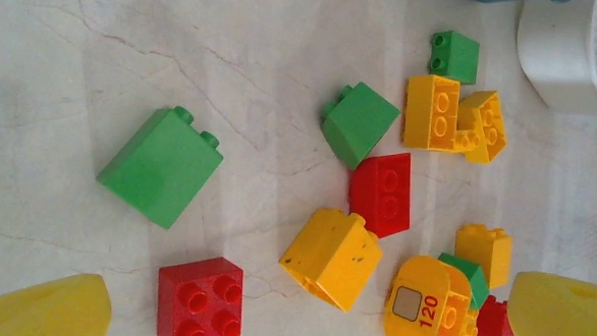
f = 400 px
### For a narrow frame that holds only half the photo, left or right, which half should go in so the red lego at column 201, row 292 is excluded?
right

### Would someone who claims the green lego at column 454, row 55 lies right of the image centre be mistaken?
no

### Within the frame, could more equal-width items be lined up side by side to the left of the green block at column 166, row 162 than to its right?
no

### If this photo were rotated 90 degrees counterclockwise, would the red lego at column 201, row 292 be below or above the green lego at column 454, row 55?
below

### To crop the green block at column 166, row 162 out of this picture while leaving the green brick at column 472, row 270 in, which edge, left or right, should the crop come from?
left

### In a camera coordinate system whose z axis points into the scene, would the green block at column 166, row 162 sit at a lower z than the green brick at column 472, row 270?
yes

